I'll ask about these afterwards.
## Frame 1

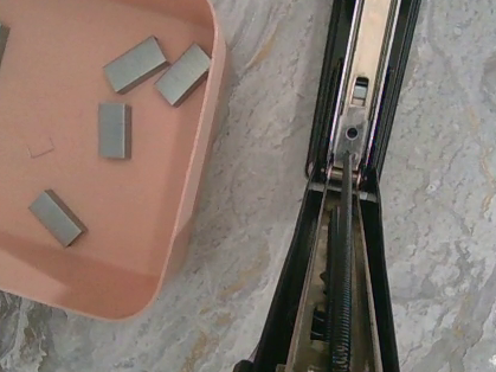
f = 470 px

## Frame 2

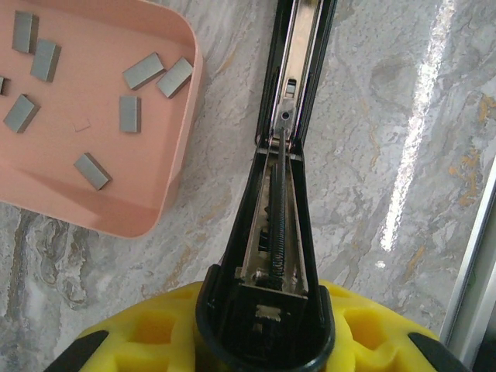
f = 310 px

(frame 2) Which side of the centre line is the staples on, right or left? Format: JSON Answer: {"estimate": "left"}
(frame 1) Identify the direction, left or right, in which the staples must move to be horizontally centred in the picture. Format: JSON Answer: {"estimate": "right"}
